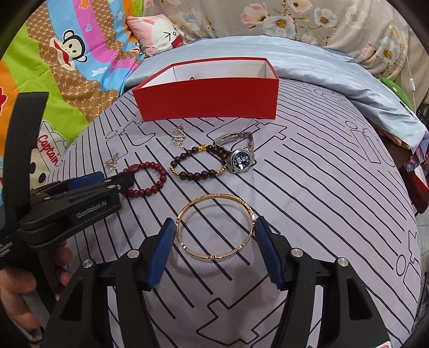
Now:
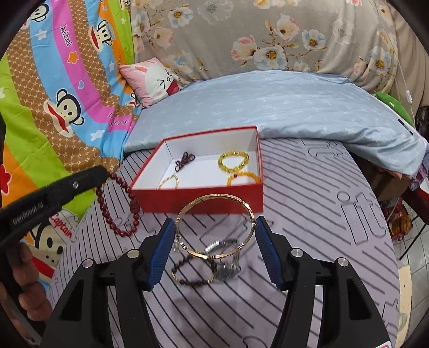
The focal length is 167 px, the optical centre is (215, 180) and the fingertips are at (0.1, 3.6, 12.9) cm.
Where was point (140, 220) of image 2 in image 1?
[138, 127]
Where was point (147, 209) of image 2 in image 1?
[148, 118]
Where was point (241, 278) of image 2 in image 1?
[255, 170]
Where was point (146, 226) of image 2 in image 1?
[145, 131]
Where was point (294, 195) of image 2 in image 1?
[304, 112]
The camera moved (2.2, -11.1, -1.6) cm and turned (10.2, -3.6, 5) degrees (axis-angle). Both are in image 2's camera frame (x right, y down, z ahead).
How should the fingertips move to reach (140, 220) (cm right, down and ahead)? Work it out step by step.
Match in image 1: (138, 127)
Lens distortion: too large to triangulate
Depth by eye ~ 29.7 cm
Right of the camera ~ -14.7 cm
Down from the camera ~ 7.9 cm
From the fingertips = (right, down, depth) - fingertips = (-14.7, 7.9, 29.7) - (0.1, 3.6, 12.9) = (-14.8, 4.3, 16.8) cm
Would closing now pinch that exact spot? no
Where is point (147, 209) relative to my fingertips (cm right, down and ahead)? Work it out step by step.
Match in image 1: (148, 118)
Lens distortion: too large to triangulate
Depth by eye ~ 29.6 cm
Right of the camera ~ -12.9 cm
Down from the camera ~ 5.5 cm
From the fingertips = (right, down, depth) - fingertips = (-12.9, 5.5, 29.6) - (0.1, 3.6, 12.9) = (-13.0, 1.9, 16.7) cm
Would closing now pinch that exact spot? no
